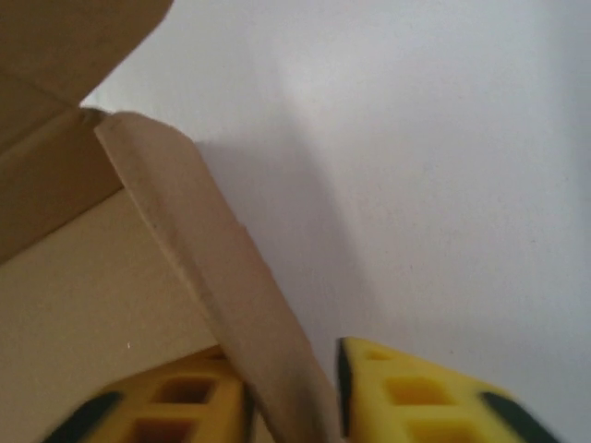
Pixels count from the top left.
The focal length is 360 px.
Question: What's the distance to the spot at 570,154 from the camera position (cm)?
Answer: Approx. 10.6 centimeters.

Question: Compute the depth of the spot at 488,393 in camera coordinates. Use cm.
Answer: Approx. 6.4 centimeters.

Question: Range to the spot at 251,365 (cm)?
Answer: Approx. 6.8 centimeters.

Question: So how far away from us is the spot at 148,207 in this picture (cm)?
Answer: Approx. 6.3 centimeters.

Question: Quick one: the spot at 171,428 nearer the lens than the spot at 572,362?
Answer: Yes.

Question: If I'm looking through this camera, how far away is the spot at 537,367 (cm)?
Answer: Approx. 11.2 centimeters.

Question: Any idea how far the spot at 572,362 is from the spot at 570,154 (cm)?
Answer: Approx. 6.4 centimeters.

